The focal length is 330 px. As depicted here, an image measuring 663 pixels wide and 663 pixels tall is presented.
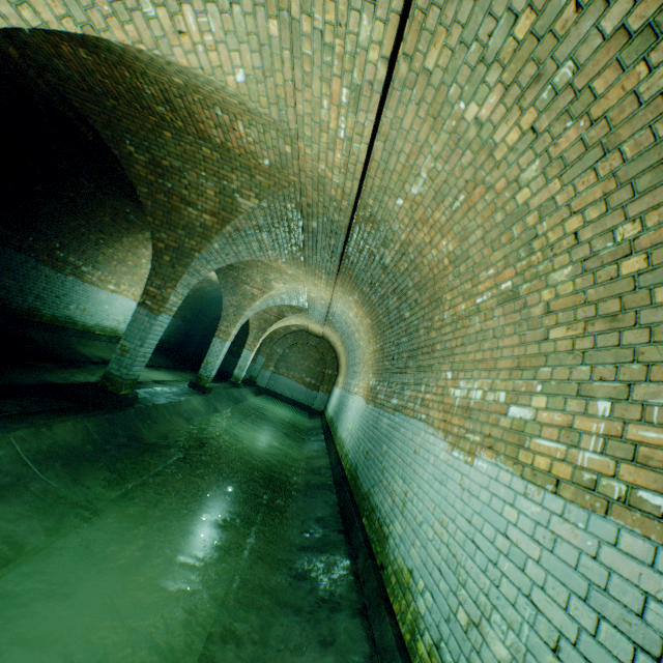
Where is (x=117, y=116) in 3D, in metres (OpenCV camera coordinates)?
(-3.21, -3.23, 4.98)

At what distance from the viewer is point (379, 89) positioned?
2748 mm

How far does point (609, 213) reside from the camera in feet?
5.92

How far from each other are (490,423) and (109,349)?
14072 millimetres

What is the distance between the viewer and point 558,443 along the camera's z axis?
1.92 meters

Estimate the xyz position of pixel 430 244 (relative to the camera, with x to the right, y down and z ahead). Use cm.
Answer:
(118, -104, 397)

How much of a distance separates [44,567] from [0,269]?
8573 millimetres

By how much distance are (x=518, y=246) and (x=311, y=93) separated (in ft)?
7.55

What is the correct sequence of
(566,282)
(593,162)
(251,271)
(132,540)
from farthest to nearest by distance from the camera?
(251,271) → (132,540) → (566,282) → (593,162)

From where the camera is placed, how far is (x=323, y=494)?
21.0ft

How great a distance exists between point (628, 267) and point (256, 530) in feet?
16.1

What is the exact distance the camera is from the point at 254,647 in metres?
2.72

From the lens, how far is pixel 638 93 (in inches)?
60.8

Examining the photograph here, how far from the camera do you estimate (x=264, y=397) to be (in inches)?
770

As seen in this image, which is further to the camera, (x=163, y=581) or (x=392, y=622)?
(x=163, y=581)

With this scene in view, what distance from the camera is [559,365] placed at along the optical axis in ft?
6.89

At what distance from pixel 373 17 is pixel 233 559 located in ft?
17.6

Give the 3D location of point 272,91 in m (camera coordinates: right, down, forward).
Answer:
(-0.58, -2.39, 3.30)

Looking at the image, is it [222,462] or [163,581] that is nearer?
[163,581]

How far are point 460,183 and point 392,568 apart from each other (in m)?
3.79

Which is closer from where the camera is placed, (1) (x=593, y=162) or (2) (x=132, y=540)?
(1) (x=593, y=162)

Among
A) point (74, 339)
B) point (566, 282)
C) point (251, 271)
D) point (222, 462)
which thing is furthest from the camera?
point (74, 339)

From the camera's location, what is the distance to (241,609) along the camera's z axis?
3.07 m
